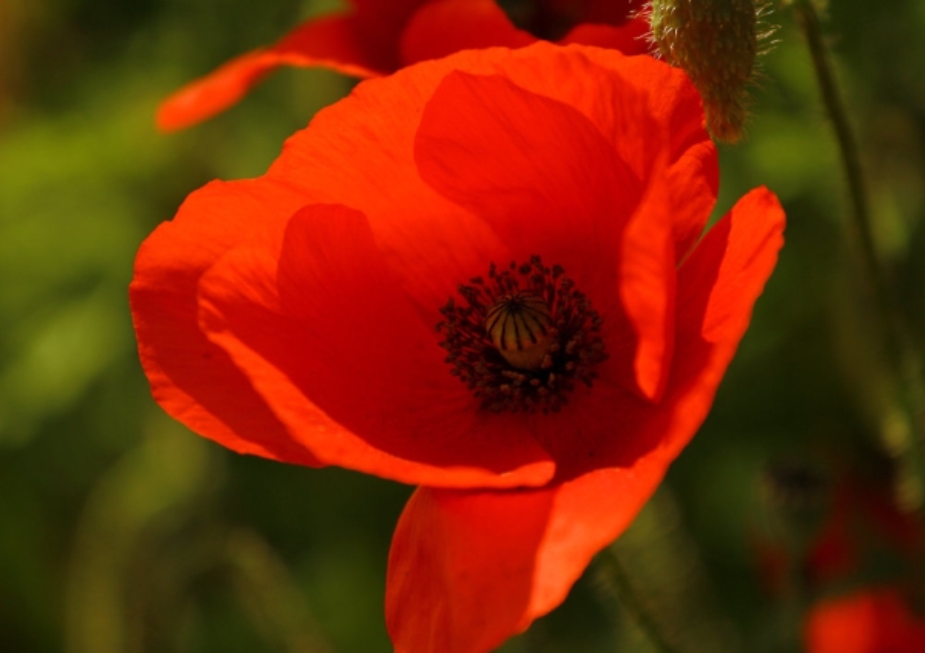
End to end, the poppy petal seen at 571,521 spans about 5.1cm.
The poppy petal seen at 571,521 lies at roughly 17.8cm from the camera.
The stamen cluster is roughly 1.8cm across.
The real-world distance between the stamen cluster seen at 558,334 and the poppy petal seen at 571,521 is approximately 4.6cm.
